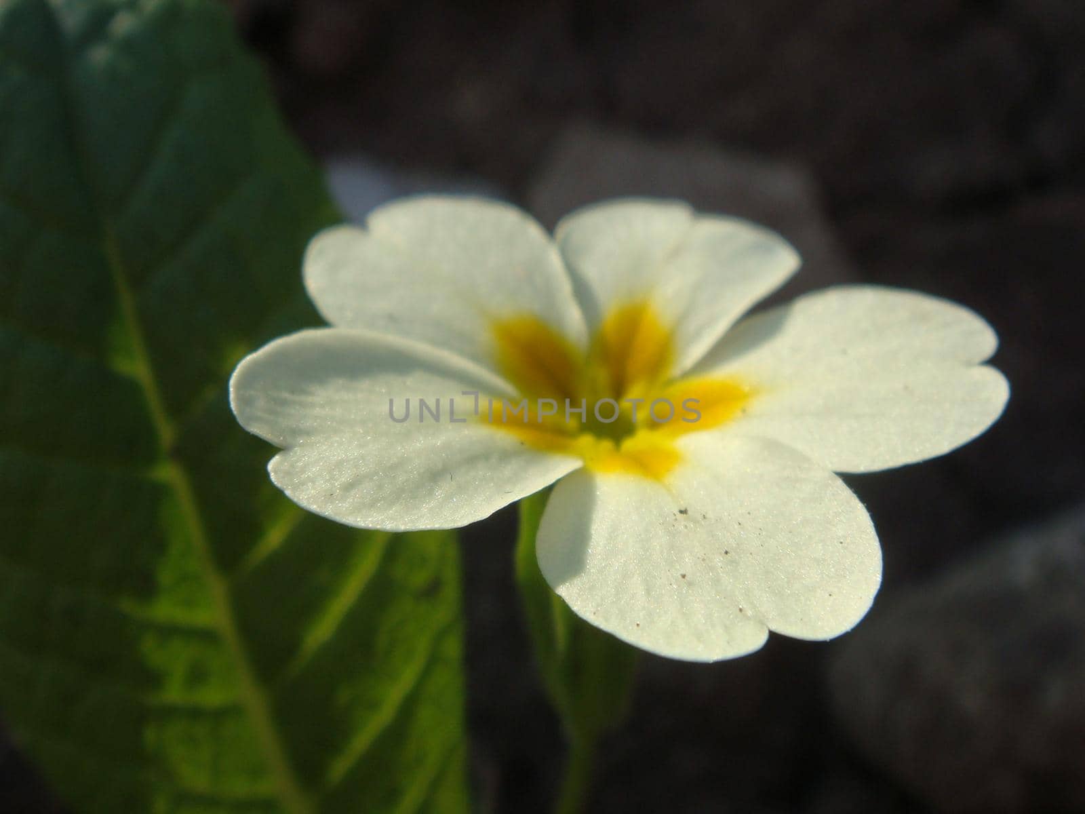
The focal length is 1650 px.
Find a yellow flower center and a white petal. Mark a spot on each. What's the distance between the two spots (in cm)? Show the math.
Yellow flower center: at (607, 393), depth ≈ 7.3 cm
White petal: at (380, 448), depth ≈ 6.1 cm
Gap in the image plane ≈ 0.9 cm
Depth gap = 7.3 − 6.1 = 1.2 cm
Distance = √(gap in the image plane² + depth gap²) = √(0.9² + 1.2²) = 1.5 cm
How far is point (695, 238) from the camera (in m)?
0.07
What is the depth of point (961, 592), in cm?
10.3
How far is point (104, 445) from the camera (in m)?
0.07
